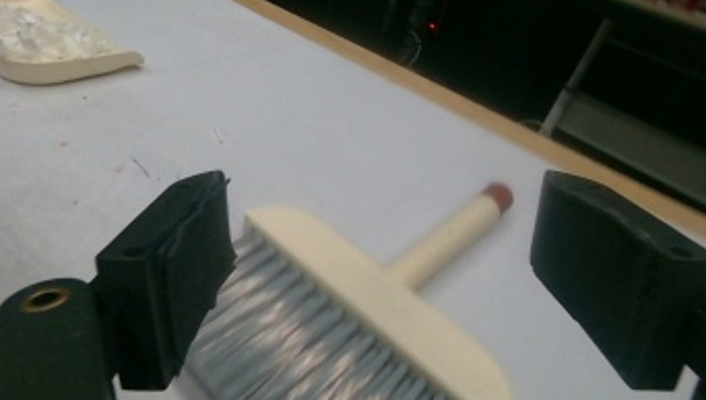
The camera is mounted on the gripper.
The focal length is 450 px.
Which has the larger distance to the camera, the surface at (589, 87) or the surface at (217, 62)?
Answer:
I think the surface at (589, 87).
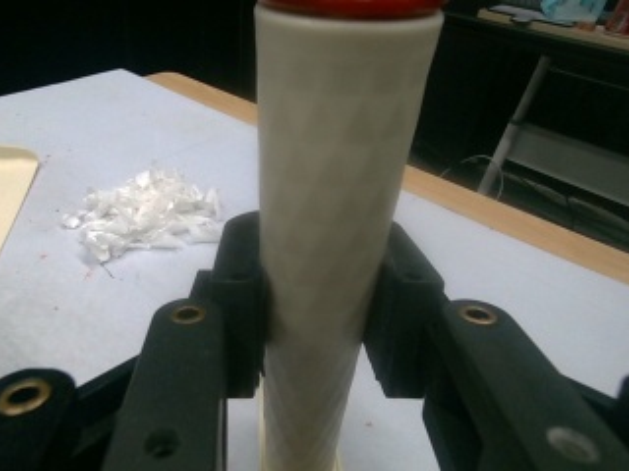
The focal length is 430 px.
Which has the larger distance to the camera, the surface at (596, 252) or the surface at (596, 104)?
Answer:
I think the surface at (596, 104).
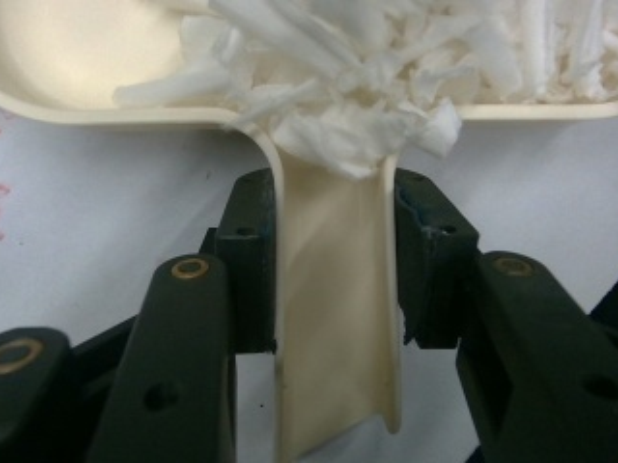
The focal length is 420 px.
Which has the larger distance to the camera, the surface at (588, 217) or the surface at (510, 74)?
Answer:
I think the surface at (588, 217).
